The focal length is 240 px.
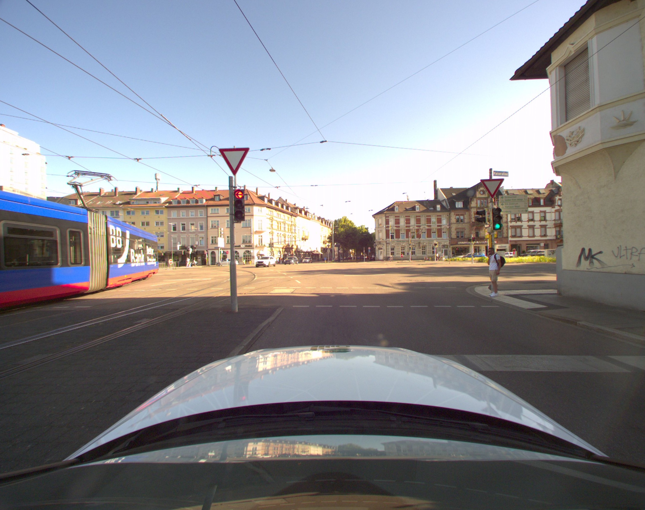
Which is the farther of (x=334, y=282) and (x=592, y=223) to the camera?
(x=334, y=282)

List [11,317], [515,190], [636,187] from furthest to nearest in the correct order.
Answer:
[515,190], [11,317], [636,187]

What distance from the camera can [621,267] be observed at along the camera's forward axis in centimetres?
606

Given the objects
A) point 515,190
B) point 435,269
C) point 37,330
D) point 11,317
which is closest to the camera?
point 37,330

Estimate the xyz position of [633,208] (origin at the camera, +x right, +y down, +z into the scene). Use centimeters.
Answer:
(733, -105, 577)

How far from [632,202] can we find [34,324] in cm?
1400

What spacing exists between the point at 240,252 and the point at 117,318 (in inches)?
2156

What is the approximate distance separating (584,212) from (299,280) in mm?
11662

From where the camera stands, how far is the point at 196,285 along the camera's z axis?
12491 millimetres

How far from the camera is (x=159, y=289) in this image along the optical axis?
11.2 meters

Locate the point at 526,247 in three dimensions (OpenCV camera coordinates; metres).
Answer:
(47.09, -1.48, 56.85)

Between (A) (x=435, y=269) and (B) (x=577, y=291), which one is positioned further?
(A) (x=435, y=269)

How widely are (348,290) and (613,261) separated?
757cm

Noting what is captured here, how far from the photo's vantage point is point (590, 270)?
22.1 ft

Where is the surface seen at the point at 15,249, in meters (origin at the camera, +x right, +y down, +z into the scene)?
(-8.42, -0.10, 6.52)

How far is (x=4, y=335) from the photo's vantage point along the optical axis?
4562 millimetres

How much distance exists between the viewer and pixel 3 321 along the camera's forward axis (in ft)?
18.6

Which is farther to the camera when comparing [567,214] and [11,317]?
[567,214]

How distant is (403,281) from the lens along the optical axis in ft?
42.9

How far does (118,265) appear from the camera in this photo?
10.9 m

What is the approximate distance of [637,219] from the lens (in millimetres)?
5697

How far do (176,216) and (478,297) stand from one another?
217 ft

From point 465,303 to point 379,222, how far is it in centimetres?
5313
